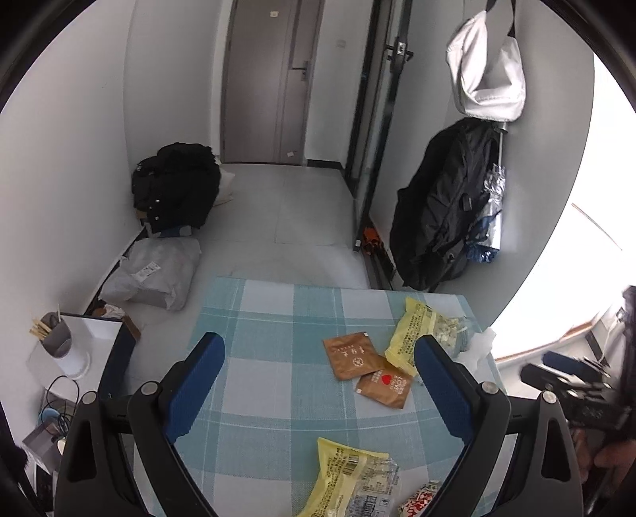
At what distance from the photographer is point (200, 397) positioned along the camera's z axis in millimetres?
77

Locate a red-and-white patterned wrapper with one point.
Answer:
[421, 498]

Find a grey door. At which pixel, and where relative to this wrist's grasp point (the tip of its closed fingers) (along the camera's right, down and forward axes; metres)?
(270,78), offset (-0.435, -1.836, 1.614)

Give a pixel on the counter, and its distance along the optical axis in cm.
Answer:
(270, 350), 29.2 cm

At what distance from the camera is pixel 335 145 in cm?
225.0

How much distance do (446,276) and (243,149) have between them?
90.96 inches

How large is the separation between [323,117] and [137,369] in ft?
7.909

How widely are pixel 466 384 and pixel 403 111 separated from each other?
1164 mm

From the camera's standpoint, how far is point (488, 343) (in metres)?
0.287

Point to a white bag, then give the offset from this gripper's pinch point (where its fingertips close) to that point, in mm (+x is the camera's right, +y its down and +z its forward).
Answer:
[493, 105], offset (357, -371, 180)

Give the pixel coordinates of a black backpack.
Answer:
[445, 206]

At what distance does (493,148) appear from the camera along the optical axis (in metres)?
0.405

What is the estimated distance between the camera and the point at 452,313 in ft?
1.227

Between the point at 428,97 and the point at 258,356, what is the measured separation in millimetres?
994

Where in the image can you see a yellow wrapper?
[414, 333]

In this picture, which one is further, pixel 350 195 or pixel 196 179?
pixel 350 195

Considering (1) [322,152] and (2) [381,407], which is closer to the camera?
(2) [381,407]

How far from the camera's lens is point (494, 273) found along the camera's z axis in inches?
18.83

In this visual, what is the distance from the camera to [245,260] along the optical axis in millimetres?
1097

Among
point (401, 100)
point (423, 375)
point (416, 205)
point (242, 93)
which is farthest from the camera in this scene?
point (242, 93)

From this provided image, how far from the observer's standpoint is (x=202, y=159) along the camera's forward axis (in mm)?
1007

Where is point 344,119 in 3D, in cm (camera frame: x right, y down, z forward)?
(27.0, -147.9, 204.4)

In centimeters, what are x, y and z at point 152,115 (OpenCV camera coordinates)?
(-90.9, -86.0, 91.6)
